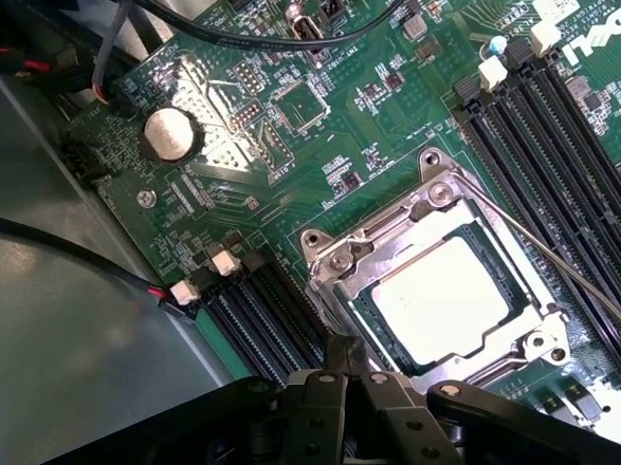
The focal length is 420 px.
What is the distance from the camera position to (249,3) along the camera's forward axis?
6.18 inches

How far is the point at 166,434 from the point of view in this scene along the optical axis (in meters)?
0.082

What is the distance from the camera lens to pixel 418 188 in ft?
0.511

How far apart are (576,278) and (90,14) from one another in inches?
8.55

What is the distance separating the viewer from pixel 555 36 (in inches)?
5.26

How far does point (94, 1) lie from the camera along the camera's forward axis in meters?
0.179

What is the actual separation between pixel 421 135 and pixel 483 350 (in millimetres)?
86

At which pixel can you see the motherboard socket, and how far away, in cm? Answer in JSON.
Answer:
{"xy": [338, 255], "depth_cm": 16.1}

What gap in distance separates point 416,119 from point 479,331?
0.277 feet

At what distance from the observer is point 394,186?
0.162m

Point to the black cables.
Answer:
(291, 43)

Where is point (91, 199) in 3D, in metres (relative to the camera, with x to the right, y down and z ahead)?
(-0.089, -0.013, 0.168)

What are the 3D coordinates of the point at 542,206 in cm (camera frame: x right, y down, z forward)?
(8.8, -1.0, 15.7)

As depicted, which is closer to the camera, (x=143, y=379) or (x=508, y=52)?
(x=508, y=52)

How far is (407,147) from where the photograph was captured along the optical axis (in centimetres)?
15.9

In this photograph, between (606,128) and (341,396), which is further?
(606,128)

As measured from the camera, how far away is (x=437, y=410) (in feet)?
0.323

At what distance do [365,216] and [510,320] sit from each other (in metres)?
0.069

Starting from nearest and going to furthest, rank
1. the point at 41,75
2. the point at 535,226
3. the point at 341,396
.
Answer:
the point at 341,396 < the point at 41,75 < the point at 535,226
